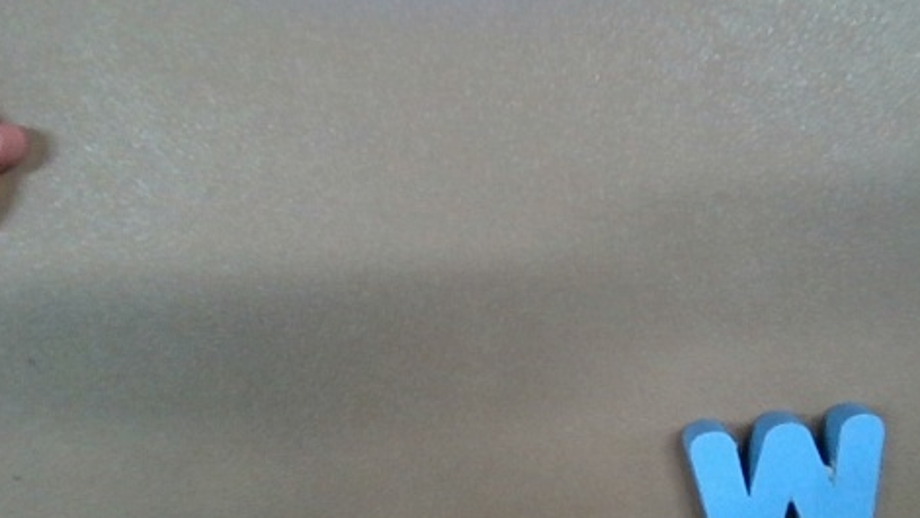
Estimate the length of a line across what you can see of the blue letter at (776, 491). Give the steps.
Physical size ≈ 3.5 cm
Edges: (702, 500), (877, 480)
Apparent size = √((877 − 702)² + (500 − 480)²) = 176 px
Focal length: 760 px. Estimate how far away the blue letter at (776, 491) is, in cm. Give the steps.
Depth = focal length × physical size / apparent size = 760 × 3.5 / 176 = 15.1 cm
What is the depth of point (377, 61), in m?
0.143
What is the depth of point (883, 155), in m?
0.146
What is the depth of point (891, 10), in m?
0.141
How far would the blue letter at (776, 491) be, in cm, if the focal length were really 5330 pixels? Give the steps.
Depth = focal length × physical size / apparent size = 5330 × 3.5 / 176 = 106.0 cm
